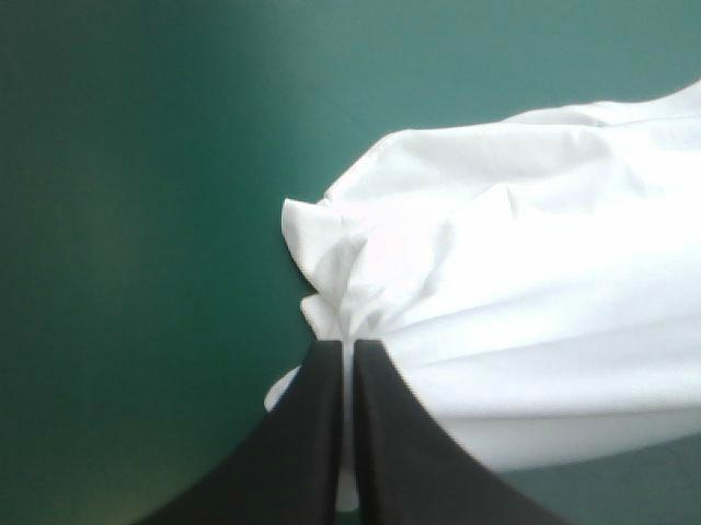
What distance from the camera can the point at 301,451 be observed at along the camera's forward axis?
0.07 meters

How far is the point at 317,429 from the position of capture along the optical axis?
81 millimetres

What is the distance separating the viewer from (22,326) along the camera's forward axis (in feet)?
1.14

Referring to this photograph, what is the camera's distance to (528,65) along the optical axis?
0.41 m

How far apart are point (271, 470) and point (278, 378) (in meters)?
0.26

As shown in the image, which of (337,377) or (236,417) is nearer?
(337,377)

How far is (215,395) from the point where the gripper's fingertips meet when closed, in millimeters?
230

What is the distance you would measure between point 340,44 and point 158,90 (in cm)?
14.4

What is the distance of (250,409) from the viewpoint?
0.32 metres

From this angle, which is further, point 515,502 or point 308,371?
point 308,371

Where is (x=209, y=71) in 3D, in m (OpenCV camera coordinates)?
(-0.105, -0.127, 0.420)

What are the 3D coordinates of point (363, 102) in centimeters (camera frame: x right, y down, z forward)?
(1.2, -9.9, 40.0)

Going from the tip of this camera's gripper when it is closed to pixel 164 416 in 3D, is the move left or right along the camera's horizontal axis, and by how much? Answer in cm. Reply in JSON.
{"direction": "left", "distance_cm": 10.9}

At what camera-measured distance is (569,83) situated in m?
0.40

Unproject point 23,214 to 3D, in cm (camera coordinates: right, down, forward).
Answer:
(-22.4, -1.4, 37.9)

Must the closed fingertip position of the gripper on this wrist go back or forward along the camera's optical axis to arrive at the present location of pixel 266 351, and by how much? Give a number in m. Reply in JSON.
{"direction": "forward", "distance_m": 0.213}

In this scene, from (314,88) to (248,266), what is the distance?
14.8cm

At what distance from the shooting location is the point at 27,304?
353 mm

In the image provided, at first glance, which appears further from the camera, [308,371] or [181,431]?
[181,431]

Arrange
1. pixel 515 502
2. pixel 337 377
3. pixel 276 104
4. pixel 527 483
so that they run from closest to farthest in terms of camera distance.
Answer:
pixel 515 502
pixel 337 377
pixel 527 483
pixel 276 104

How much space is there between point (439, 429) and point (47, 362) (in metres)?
0.33

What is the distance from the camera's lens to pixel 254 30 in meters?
0.43

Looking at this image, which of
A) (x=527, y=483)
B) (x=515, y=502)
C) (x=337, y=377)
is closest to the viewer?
(x=515, y=502)

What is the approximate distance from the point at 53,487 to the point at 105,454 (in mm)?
32

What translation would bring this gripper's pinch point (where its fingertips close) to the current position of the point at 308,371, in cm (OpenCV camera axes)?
(-0.9, -0.6, -2.0)

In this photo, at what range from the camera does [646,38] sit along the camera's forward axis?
1.340 feet

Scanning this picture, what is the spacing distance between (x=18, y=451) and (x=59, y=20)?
0.33 m
